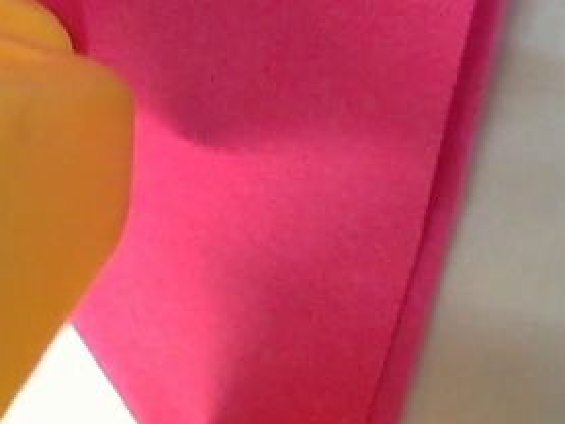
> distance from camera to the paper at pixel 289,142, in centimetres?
~7.0 cm.
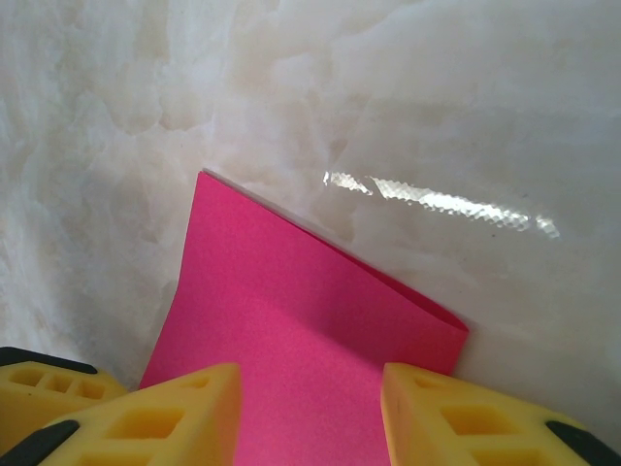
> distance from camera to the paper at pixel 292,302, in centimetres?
~10.9 cm.
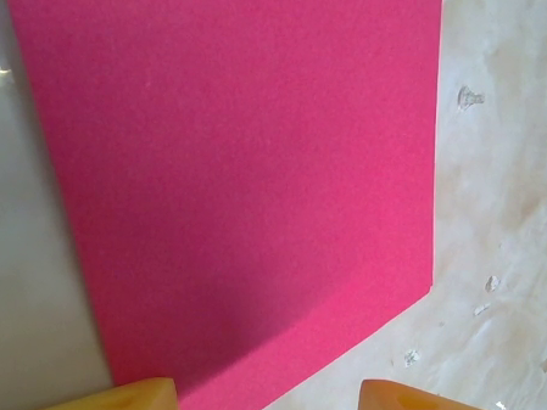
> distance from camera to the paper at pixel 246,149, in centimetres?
~9.5 cm.
